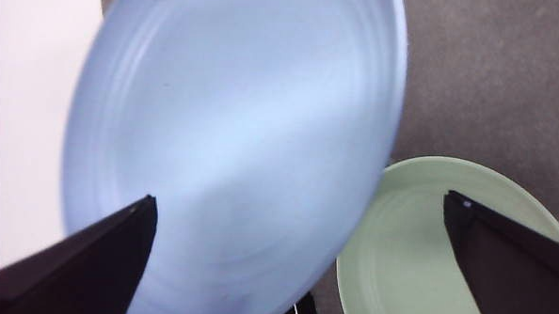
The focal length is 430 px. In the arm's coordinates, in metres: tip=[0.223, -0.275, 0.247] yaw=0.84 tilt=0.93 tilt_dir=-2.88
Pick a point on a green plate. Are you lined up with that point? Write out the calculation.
Green plate: pixel (406, 296)
Where the gripper would land if it went straight down: (334, 204)
Offset right in the picture ≈ -0.127 m (measured parallel to the ground, though from here the point appears right of the landing spot)
Offset up in the picture ≈ -0.100 m
Picture right, in the arm's axes = (cos(yaw), sin(yaw)) = (cos(0.84), sin(0.84)) = (0.667, 0.745)
Picture up, in the arm's axes = (-sin(yaw), cos(yaw)) = (-0.745, 0.667)
Move = offset right · picture right + offset up · picture up = -0.127 · (0.667, 0.745) + (-0.100) · (-0.745, 0.667) = (-0.010, -0.161) m
New position = tip + move = (0.223, -0.275) + (-0.010, -0.161) = (0.213, -0.436) m
Distance to move = √((-0.010)² + (-0.161)²) = 0.161 m
Lined up (within 0.02 m)? 0.161 ≥ 0.02, so no
